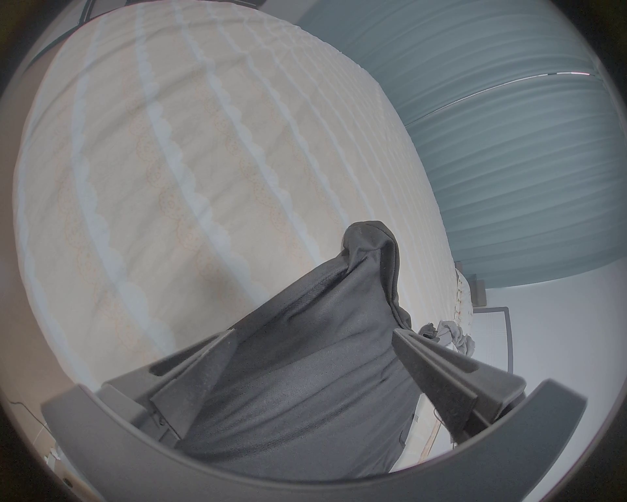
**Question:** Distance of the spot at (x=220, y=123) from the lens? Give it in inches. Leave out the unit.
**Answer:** 5.2

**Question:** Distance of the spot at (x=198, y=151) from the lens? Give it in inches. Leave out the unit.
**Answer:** 4.6

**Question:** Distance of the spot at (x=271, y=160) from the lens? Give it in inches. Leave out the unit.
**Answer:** 6.5

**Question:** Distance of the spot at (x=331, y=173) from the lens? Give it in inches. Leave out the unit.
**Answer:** 8.9

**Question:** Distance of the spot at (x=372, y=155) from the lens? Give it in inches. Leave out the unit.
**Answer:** 13.3

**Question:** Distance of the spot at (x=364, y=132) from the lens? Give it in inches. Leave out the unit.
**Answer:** 13.4

